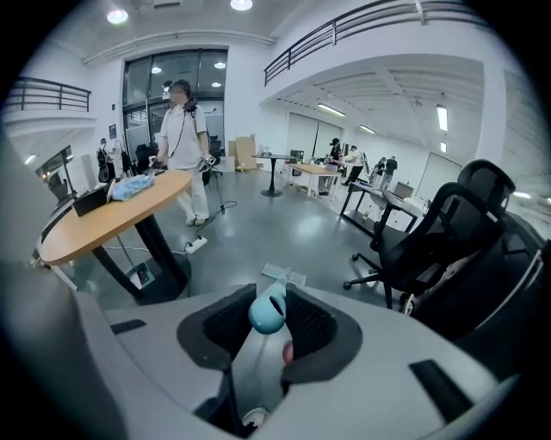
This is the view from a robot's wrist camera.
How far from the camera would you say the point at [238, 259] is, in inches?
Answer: 44.3 in from the camera.
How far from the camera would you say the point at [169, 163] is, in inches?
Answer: 40.3 in from the camera.
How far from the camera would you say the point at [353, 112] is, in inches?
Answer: 123.1 in from the camera.
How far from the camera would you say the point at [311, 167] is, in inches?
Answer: 118.8 in from the camera.
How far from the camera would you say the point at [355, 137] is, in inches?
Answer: 204.1 in from the camera.
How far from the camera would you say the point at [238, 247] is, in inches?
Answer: 49.1 in from the camera.
